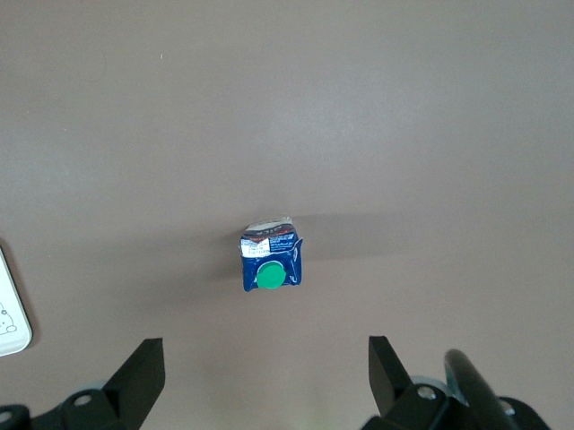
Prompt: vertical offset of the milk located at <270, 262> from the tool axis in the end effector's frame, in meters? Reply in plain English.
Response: You'd move 0.022 meters down.

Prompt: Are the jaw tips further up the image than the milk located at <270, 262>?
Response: No.

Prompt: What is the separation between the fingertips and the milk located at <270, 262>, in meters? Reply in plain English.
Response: I estimate 0.244 meters.

